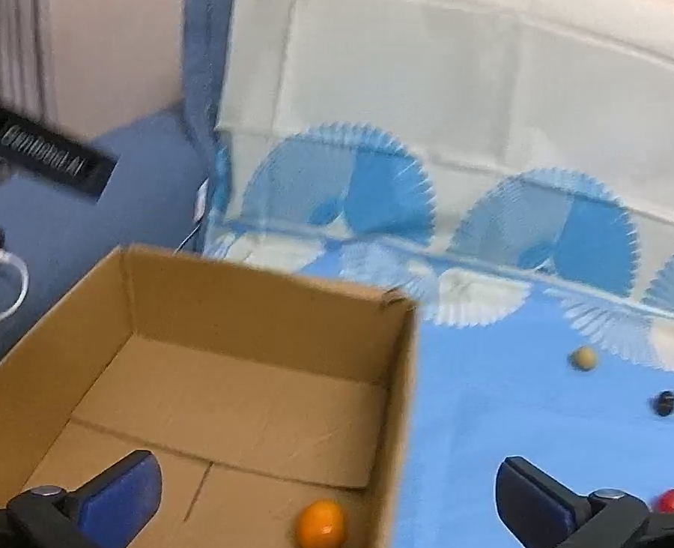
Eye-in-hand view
- Estimate the camera's range to pixel (439, 90).
- 718 mm
- Which is closest to the camera between pixel (335, 471) and pixel (330, 55)?
- Pixel (335, 471)
- Which is at a greater distance from the camera, pixel (622, 245) or pixel (616, 522)?
- Pixel (622, 245)
- Tell me how far into the scene pixel (506, 312) sits, measured from the camera.
- 695 mm
- distance from camera to pixel (425, 360)?
- 614 mm
- Roughly how far is pixel (425, 360) from pixel (335, 471) in the actual scene?
- 219 mm
